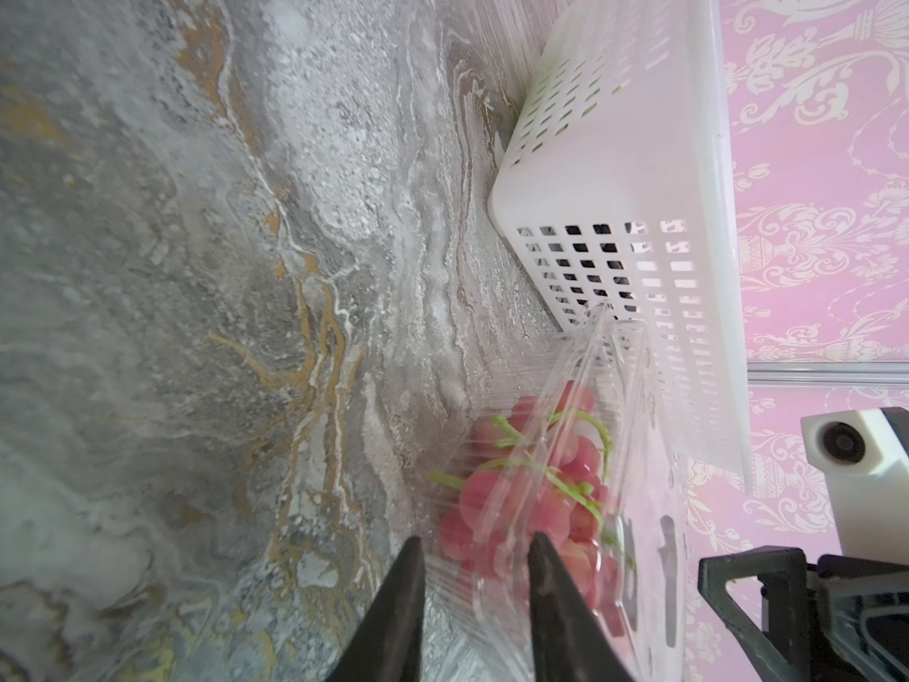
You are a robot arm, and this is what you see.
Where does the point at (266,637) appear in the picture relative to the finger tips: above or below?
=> In the picture, the point at (266,637) is below the finger tips.
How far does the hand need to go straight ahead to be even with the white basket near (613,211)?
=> 9.5 cm or so.
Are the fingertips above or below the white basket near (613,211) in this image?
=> The fingertips appear below the white basket near (613,211) in the image.
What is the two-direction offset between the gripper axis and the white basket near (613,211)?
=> It's 5.4 cm right and 6.0 cm up.
